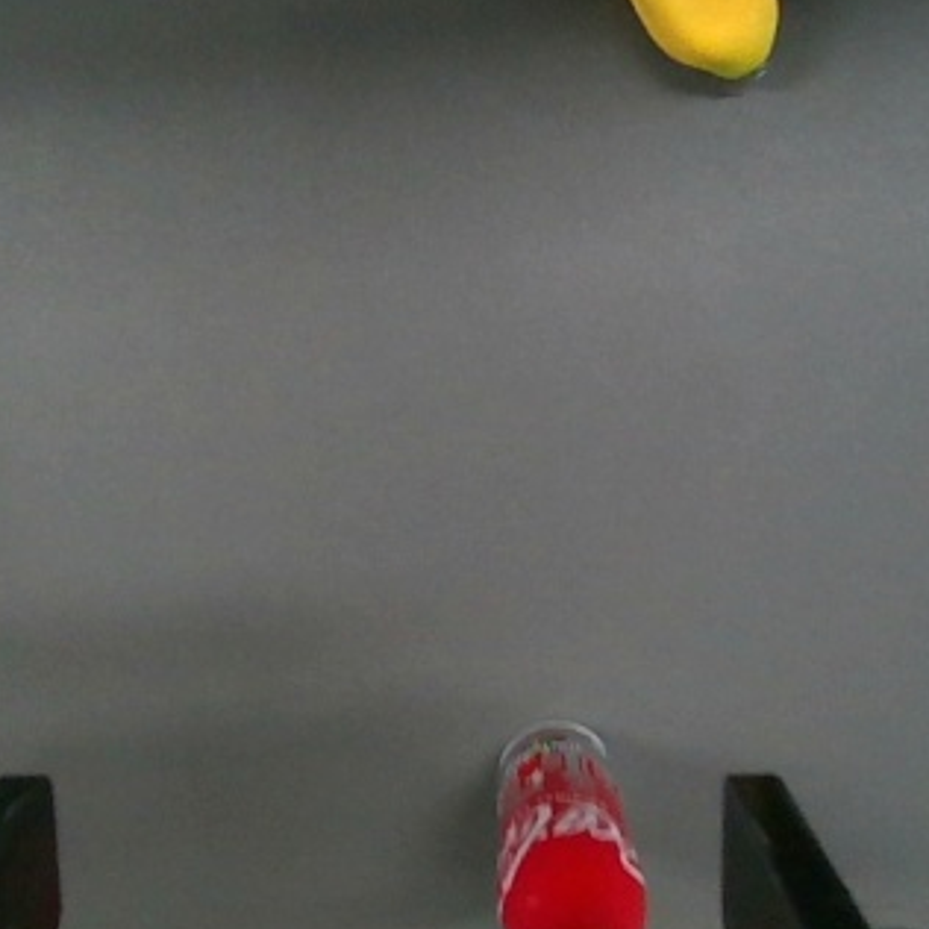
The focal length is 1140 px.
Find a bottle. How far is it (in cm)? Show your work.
Location: (568, 862)
Edge pixels: (501, 905), (645, 905)
Span in the image = 645 - 501 = 144 px
Actual span: about 4.8 cm
Depth = focal length * actual span / span in the image = 1140 * 4.8 / 144 = 38.0 cm
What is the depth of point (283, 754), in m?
0.50
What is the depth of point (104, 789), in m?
0.51
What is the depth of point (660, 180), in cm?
47.7
